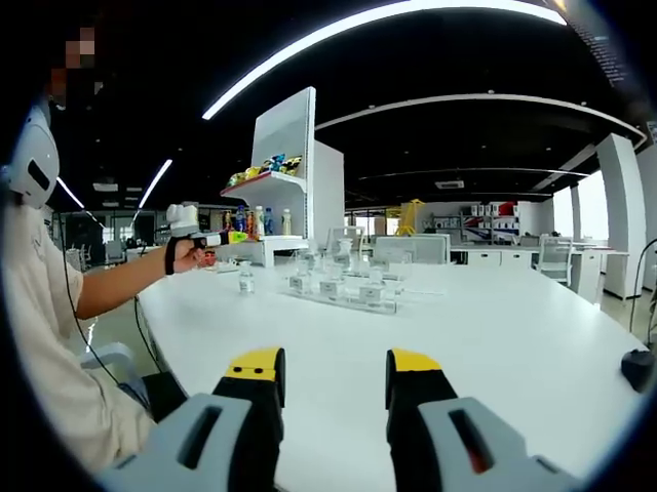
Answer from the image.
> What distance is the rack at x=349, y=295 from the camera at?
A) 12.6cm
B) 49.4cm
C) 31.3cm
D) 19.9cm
B) 49.4cm
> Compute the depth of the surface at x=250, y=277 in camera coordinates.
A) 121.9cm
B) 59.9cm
B) 59.9cm
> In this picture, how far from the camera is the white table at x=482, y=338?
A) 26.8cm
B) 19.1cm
A) 26.8cm
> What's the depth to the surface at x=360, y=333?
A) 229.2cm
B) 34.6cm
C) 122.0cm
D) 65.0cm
B) 34.6cm
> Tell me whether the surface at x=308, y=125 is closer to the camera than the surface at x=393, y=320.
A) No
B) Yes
A) No
